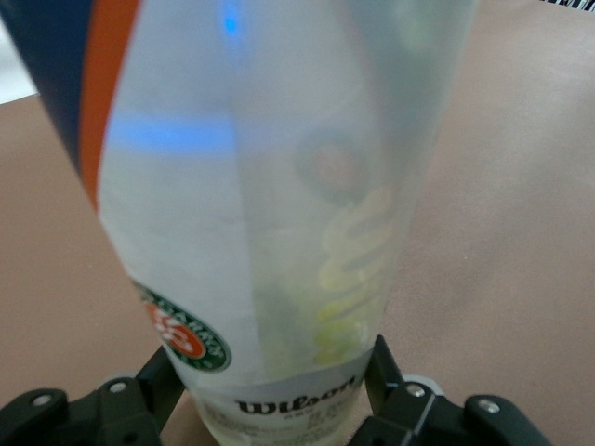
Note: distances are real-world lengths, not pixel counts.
Report the point-to-point distance between the spot at x=264, y=186 and the spot at x=120, y=160.
~2.5 cm.
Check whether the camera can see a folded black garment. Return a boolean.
False
Where along the depth axis is the spot at x=245, y=423, counting from the camera?
~11.6 cm.
